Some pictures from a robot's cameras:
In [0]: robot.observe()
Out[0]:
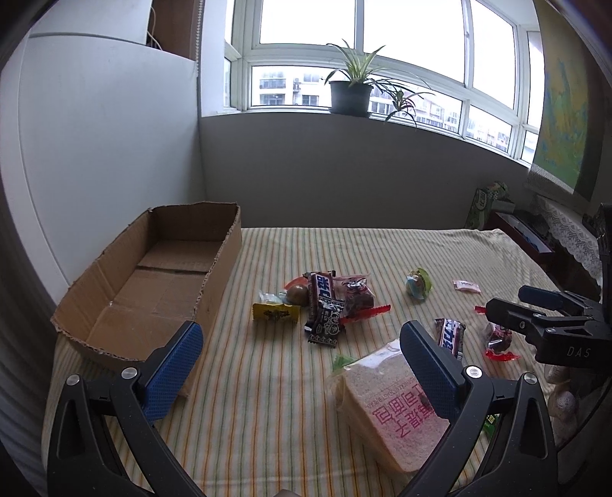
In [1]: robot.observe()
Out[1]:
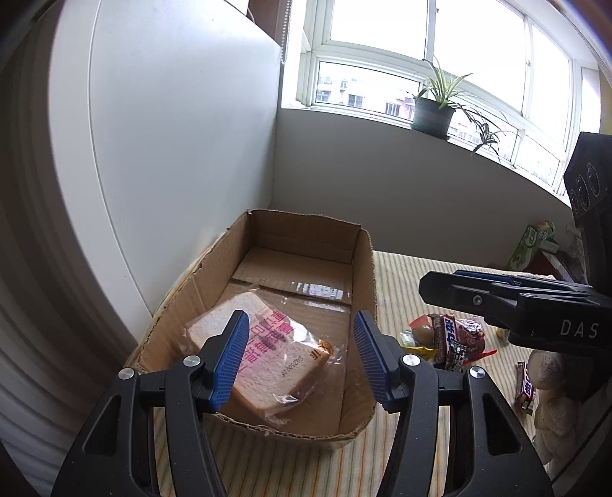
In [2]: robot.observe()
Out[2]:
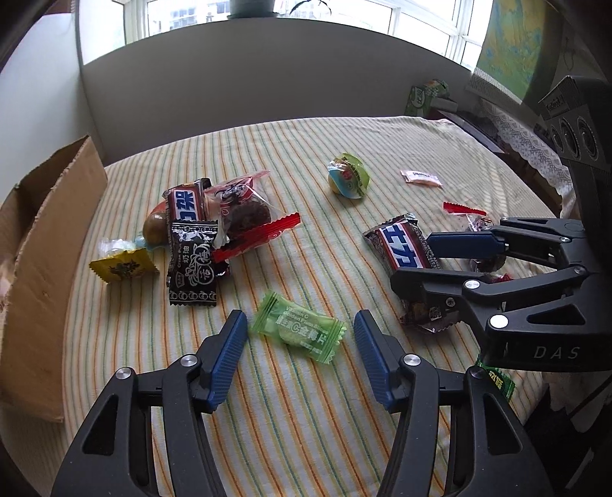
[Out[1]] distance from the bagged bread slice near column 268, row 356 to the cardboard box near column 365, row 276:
139 mm
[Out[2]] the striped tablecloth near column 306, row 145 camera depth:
238 mm
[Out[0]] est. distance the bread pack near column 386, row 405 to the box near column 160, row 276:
301 mm
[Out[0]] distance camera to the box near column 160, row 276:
279 mm
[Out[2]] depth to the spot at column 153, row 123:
495 mm
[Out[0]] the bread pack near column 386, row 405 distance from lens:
129 mm
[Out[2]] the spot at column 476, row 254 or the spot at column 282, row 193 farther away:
the spot at column 282, row 193
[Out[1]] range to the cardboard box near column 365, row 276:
250 mm
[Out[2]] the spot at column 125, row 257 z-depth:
113 mm
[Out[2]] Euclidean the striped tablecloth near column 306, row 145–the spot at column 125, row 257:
206 mm
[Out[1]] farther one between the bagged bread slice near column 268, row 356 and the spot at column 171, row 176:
the spot at column 171, row 176
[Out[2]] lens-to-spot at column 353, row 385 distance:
103 mm
